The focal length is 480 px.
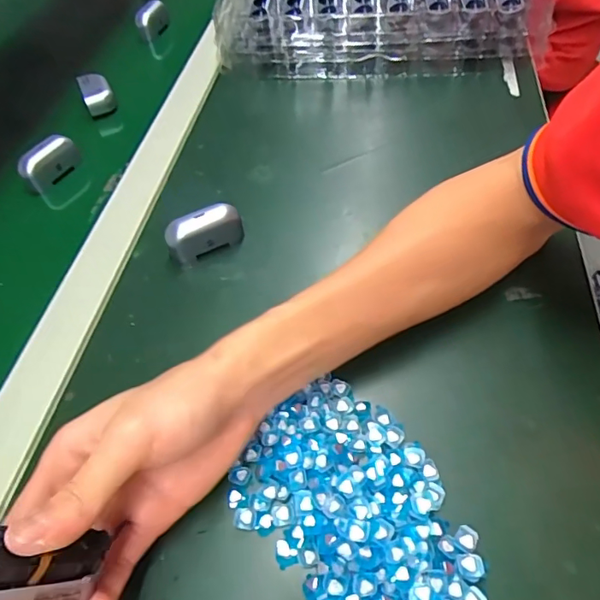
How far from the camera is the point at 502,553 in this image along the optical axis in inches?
9.47

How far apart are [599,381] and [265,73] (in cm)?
44.5

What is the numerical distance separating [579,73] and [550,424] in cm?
80.6

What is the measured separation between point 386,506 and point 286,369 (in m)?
0.09

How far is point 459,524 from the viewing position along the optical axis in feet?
0.83

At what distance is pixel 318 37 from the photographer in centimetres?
50.6

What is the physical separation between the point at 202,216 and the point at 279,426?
172 mm

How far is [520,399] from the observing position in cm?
29.4

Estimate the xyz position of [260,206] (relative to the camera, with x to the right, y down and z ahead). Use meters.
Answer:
(-0.035, -0.082, 0.418)

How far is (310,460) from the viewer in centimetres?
27.0

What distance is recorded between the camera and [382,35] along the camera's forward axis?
0.50 meters

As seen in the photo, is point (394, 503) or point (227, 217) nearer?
point (394, 503)

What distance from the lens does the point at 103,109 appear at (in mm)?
517

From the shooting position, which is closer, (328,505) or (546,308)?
(328,505)

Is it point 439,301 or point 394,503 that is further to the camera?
point 439,301

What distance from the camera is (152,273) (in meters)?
0.37

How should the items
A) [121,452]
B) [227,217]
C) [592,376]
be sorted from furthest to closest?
[227,217] → [592,376] → [121,452]

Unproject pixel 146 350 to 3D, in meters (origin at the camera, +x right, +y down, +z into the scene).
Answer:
(-0.107, 0.035, 0.334)

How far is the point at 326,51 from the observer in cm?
51.1

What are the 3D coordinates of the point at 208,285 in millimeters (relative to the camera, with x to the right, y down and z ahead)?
(-69, -11, 364)

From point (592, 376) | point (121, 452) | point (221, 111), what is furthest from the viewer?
point (221, 111)

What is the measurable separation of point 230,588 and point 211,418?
91mm

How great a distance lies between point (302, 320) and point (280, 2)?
18.29 inches
